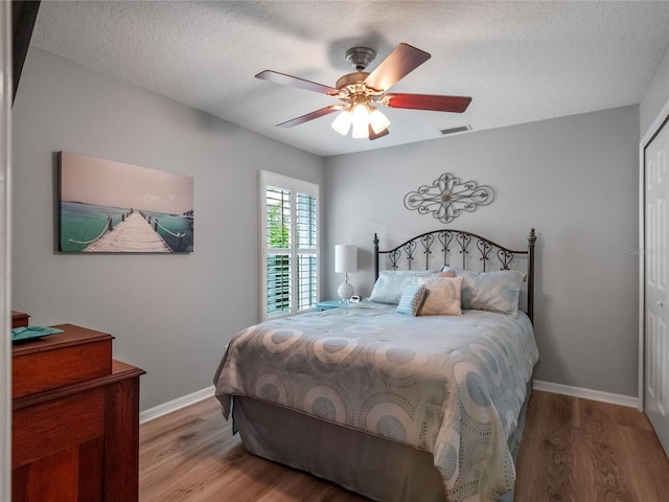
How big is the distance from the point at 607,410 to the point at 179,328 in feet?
11.6

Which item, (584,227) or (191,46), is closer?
(191,46)

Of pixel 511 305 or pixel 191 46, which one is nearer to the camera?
pixel 191 46

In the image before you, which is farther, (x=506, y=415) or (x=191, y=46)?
(x=191, y=46)

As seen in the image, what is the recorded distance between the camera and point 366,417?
72.9 inches

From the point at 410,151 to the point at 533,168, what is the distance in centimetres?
128

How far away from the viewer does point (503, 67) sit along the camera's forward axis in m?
2.48

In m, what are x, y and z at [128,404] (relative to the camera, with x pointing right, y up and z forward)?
(-0.65, -0.48, 1.17)

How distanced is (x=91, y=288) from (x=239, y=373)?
1178 millimetres

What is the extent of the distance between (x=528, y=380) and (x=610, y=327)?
110 cm

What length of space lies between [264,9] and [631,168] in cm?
311

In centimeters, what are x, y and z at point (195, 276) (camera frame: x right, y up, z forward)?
(-119, -22, 322)

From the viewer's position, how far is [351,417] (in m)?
1.89

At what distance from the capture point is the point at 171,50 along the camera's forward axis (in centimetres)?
230

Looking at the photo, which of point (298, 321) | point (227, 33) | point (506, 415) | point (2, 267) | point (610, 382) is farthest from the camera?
point (610, 382)

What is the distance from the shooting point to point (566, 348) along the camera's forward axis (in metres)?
3.34

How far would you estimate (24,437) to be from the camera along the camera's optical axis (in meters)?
0.99

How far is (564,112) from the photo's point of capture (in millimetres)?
3262

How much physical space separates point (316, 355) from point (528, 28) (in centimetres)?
214

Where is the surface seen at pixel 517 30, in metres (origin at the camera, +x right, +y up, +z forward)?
(1.02, 1.22, 2.07)

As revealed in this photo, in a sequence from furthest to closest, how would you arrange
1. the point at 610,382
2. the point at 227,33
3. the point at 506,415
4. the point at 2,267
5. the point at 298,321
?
the point at 610,382
the point at 298,321
the point at 227,33
the point at 506,415
the point at 2,267

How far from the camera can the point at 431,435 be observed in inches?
65.6

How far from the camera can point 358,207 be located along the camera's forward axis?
4586 mm
